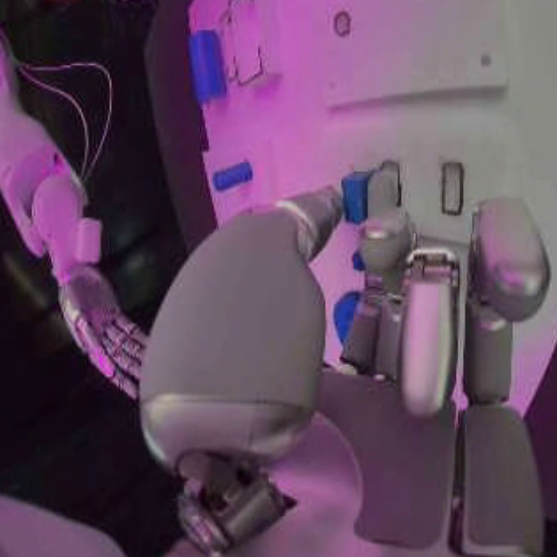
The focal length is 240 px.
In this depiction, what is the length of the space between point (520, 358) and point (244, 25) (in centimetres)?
28.3

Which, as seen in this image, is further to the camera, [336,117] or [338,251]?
[338,251]

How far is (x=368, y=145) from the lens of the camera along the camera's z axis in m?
0.128

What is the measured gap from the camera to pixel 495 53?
5.5 centimetres

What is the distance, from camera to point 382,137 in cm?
11.9

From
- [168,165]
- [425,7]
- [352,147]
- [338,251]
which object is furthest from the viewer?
[168,165]

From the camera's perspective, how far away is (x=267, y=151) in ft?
0.661

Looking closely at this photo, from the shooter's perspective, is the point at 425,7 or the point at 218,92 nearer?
the point at 425,7

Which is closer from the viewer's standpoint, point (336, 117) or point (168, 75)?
point (336, 117)

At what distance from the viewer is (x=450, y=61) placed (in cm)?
7.2

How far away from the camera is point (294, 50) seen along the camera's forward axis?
142 millimetres

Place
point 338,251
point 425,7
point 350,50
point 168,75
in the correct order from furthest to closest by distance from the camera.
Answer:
point 168,75, point 338,251, point 350,50, point 425,7

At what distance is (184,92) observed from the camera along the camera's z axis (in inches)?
12.30

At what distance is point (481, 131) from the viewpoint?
0.251 feet

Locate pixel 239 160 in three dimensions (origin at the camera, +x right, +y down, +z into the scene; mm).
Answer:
(-43, -97, 237)

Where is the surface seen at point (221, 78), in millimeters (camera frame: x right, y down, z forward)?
(-66, -161, 212)

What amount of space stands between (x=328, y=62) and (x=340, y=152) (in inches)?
1.94

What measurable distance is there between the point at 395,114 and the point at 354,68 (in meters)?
0.033

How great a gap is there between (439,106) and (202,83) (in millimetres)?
219

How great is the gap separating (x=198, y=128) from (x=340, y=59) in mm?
252

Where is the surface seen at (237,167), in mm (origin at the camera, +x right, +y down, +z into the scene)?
(-40, -81, 214)

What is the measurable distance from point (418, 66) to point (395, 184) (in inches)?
2.12

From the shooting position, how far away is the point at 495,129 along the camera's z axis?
71mm
